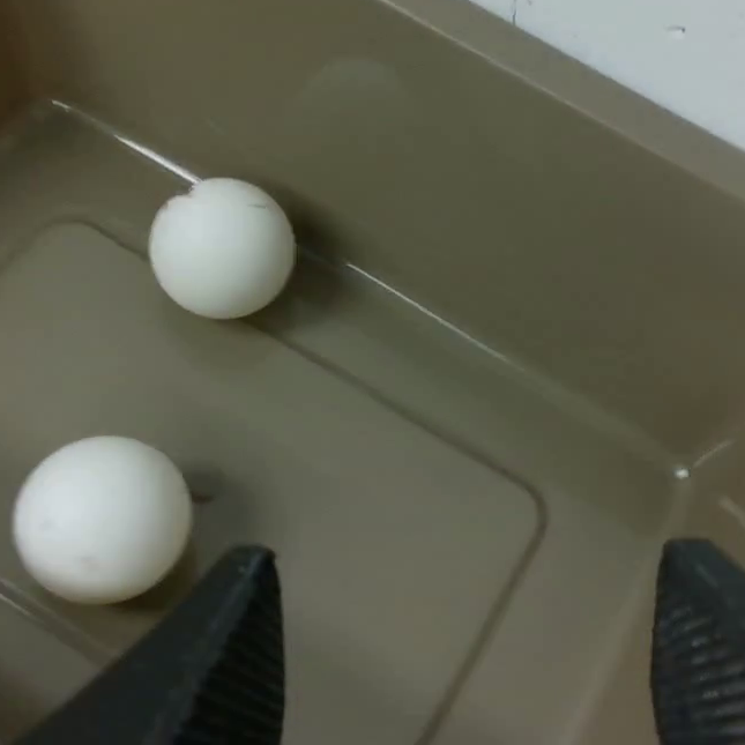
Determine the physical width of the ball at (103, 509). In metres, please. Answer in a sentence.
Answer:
To grasp the ball at (103, 509), the gripper must open about 0.04 metres.
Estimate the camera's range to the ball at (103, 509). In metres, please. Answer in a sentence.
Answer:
The estimated depth of the ball at (103, 509) from the camera is 0.24 metres.
